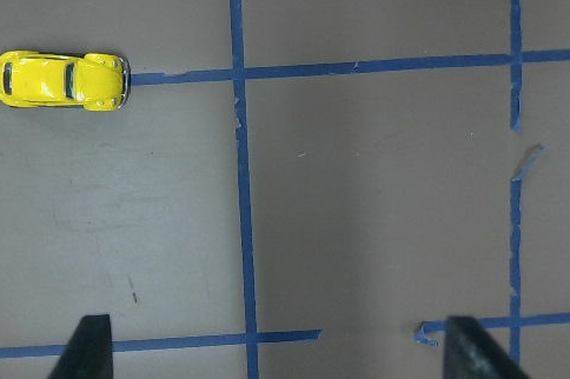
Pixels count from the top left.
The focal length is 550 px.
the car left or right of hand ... Left
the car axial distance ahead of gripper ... 11.3 in
